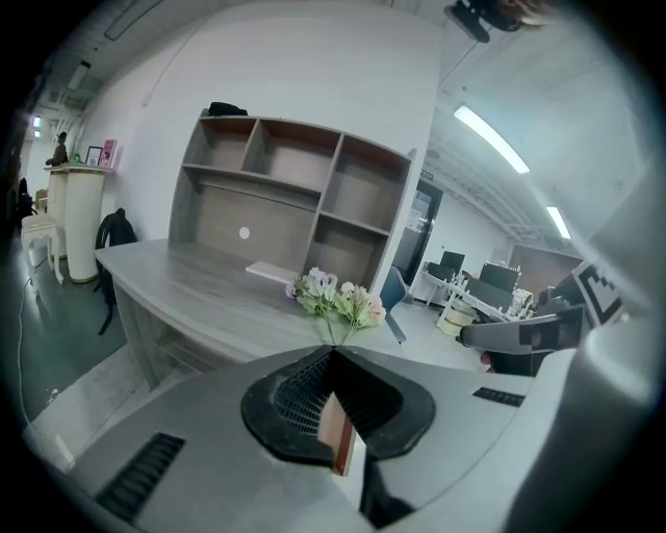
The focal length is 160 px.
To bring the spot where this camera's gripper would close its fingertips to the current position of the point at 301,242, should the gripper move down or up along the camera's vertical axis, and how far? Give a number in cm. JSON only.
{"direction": "up", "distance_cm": 15.1}

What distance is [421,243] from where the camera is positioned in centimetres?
322.9

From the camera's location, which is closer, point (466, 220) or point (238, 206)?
point (238, 206)

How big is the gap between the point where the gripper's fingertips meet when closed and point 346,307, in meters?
0.315

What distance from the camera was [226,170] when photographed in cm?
44.1

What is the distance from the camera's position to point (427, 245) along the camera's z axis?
3117 mm

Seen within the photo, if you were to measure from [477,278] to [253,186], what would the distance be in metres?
2.774

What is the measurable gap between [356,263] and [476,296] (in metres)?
2.237

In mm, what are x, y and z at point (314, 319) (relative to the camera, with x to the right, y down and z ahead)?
(-45, 137, 389)

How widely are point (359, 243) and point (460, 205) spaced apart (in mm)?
3846

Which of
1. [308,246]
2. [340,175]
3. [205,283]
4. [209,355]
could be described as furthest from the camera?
[340,175]

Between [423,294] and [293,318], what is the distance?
375.9 cm

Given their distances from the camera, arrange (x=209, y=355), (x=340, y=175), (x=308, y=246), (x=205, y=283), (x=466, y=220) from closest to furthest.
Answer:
(x=209, y=355) → (x=205, y=283) → (x=308, y=246) → (x=340, y=175) → (x=466, y=220)

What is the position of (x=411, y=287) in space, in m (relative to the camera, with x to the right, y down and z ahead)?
(1.809, 0.506, 3.326)

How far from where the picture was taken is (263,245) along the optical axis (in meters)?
0.635

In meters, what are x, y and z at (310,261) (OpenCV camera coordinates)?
(-0.090, -0.016, 0.647)

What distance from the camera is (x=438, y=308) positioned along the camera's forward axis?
336.8 cm

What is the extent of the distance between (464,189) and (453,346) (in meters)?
3.125

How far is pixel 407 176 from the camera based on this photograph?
458mm

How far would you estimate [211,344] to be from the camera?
0.692 feet

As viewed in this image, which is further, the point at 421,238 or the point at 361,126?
the point at 421,238

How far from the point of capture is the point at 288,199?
1.920ft

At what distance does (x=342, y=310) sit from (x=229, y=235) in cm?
58.8

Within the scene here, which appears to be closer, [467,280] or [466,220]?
[467,280]

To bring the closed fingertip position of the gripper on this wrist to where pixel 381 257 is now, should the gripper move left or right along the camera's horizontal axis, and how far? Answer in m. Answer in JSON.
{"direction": "right", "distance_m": 0.162}

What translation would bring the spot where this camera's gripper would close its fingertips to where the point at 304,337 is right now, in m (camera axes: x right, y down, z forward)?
(-0.066, 0.098, 0.199)

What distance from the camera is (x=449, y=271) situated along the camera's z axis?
7.935 feet
